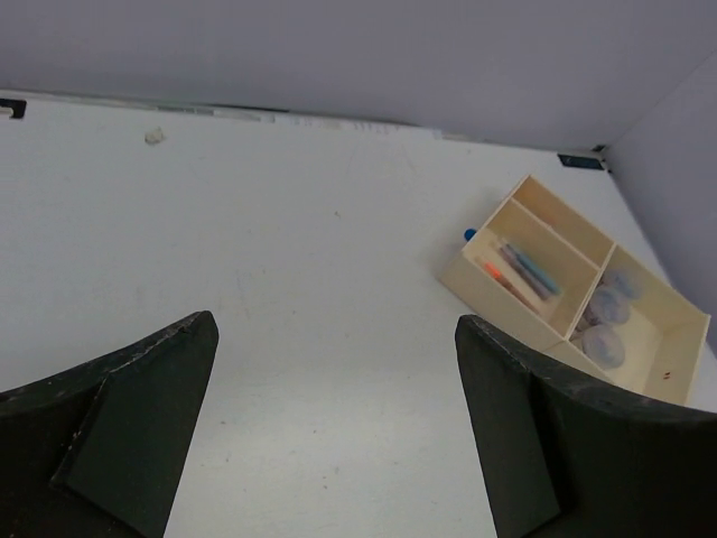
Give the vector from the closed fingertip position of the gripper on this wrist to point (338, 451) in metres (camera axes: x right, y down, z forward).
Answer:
(-0.006, 0.171, 0.313)

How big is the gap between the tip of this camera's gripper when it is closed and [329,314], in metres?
0.39

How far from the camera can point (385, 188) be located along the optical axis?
2.189 feet

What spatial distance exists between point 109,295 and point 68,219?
109mm

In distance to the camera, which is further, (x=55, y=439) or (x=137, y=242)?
(x=137, y=242)

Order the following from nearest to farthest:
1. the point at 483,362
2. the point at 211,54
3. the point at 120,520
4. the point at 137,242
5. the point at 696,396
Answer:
the point at 120,520 → the point at 483,362 → the point at 137,242 → the point at 211,54 → the point at 696,396

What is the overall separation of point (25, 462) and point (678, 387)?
2.306 feet

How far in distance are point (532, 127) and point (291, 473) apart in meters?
0.75

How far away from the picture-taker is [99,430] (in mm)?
82

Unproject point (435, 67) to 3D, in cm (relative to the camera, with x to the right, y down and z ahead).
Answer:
(13.3, -32.1, 68.4)

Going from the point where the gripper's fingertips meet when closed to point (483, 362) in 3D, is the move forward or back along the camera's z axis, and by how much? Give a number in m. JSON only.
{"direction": "back", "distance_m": 0.029}

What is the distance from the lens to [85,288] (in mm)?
467

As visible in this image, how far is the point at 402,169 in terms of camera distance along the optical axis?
69.7cm

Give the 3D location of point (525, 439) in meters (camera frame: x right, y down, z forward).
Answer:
(0.037, 0.035, 0.091)

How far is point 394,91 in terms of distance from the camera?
711 millimetres

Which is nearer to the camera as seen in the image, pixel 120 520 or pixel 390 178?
pixel 120 520

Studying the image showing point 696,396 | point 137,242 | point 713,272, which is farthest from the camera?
point 713,272

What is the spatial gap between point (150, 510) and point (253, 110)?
668mm

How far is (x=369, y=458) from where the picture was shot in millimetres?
468

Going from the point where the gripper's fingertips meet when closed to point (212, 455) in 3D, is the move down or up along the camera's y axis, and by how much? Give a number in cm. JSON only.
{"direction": "down", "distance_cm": 16.1}

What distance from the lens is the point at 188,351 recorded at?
0.415ft

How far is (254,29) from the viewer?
1.898 feet

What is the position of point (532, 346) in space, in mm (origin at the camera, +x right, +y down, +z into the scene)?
(238, 96, 570)

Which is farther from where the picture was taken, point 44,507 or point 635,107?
point 635,107

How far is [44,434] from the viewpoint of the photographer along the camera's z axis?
0.222ft

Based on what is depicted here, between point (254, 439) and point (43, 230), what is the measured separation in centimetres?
32.9

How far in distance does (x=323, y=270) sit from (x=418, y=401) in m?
0.20
